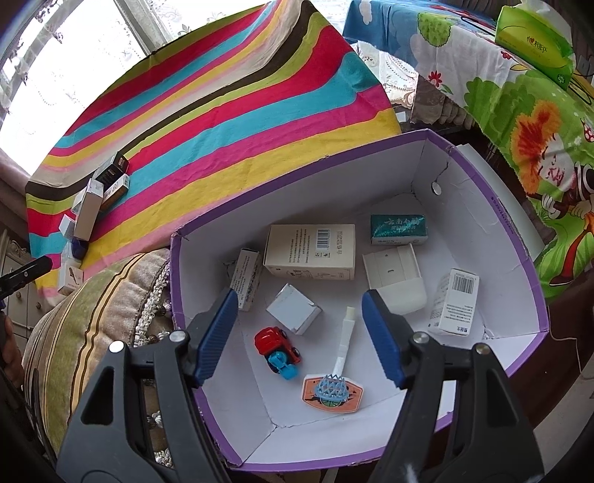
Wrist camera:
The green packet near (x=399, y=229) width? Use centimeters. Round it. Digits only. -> 4
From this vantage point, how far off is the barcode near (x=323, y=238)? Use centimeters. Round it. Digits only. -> 24
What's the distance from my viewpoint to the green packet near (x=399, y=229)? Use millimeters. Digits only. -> 250
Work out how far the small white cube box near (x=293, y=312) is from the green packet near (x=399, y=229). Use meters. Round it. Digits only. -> 0.15
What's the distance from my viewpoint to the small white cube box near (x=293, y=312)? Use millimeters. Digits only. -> 230
